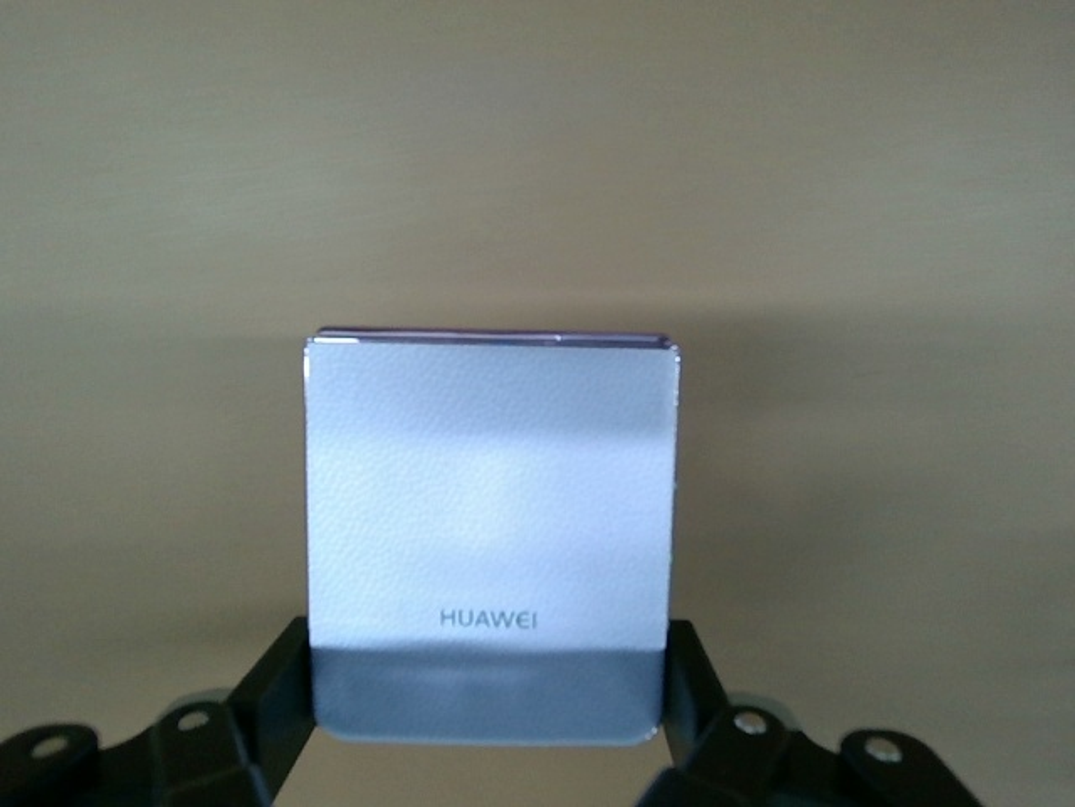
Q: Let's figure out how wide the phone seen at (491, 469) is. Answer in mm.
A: 73
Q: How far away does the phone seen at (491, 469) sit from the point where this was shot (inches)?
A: 5.0
